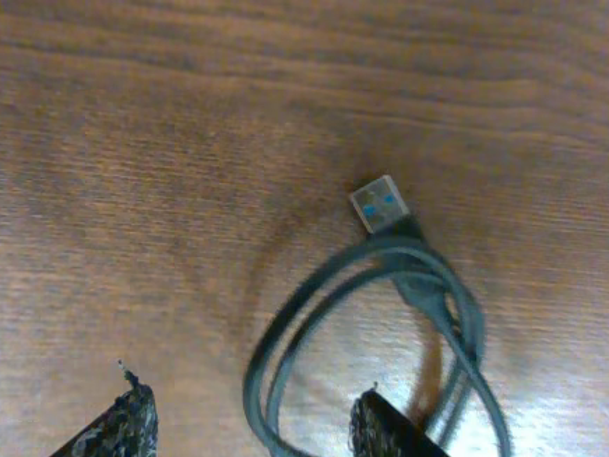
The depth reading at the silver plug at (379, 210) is 13.7 cm.
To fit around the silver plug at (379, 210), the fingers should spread 1.4 cm.
